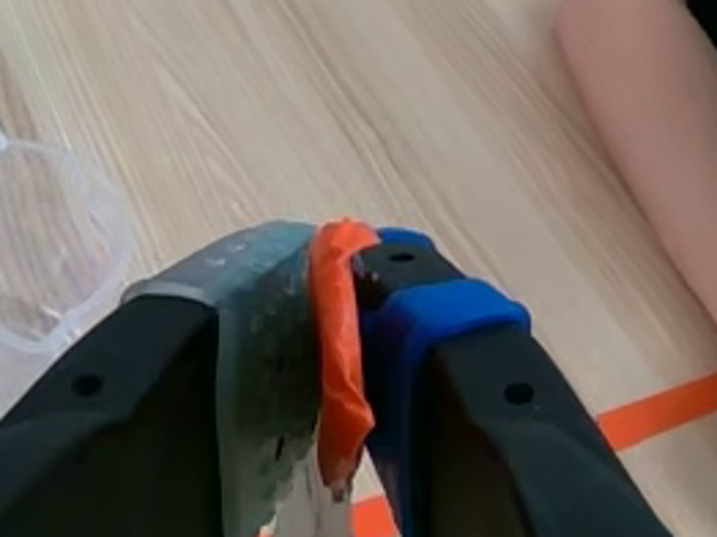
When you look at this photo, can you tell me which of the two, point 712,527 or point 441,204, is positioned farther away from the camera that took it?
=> Ranking point 712,527 and point 441,204 by depth, the farther comes out as point 441,204.
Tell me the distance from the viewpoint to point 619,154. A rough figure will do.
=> The camera sees point 619,154 at a depth of 63 cm.
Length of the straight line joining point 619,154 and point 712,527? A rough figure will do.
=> The distance from point 619,154 to point 712,527 is 24 cm.
